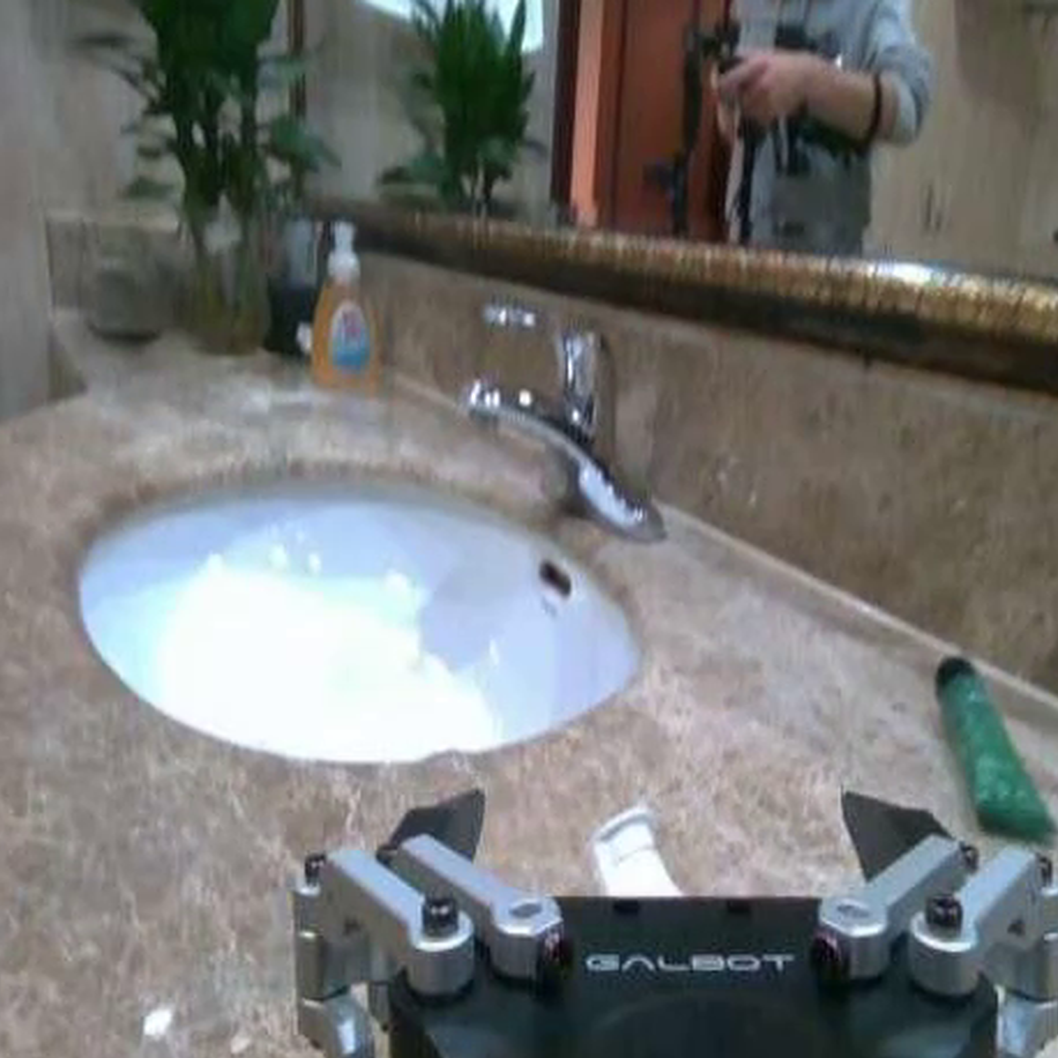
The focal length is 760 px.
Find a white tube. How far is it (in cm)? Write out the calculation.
Location: (627, 860)
Edge pixels: (596, 874), (657, 851)
Apparent size = sqrt((657 - 596)^2 + (874 - 851)^2) = 65 px
Actual size ≈ 2.6 cm
Distance = focal length * actual size / apparent size = 760 * 2.6 / 65 = 30.4 cm
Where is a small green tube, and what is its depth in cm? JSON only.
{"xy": [1012, 809], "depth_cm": 33.2}
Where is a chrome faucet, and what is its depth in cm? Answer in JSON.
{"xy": [576, 426], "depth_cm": 61.7}
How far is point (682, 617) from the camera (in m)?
0.492
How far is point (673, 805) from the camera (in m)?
0.328
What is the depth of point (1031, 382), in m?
0.440
